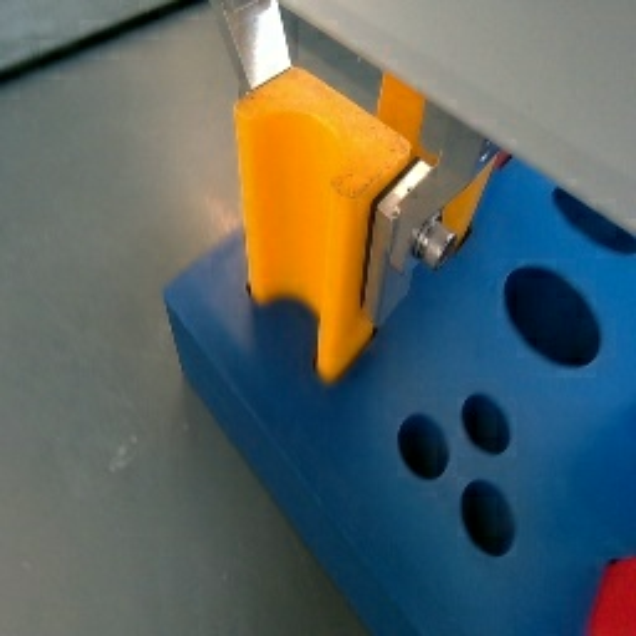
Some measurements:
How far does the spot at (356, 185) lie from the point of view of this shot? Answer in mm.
About 106 millimetres
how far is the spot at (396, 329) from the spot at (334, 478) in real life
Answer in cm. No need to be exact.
About 5 centimetres
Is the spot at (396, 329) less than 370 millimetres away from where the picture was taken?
Yes
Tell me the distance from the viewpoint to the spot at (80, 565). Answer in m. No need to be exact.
About 0.15 metres
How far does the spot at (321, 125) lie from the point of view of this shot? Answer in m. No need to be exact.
About 0.12 metres
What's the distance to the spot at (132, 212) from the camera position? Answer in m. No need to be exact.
About 0.24 metres
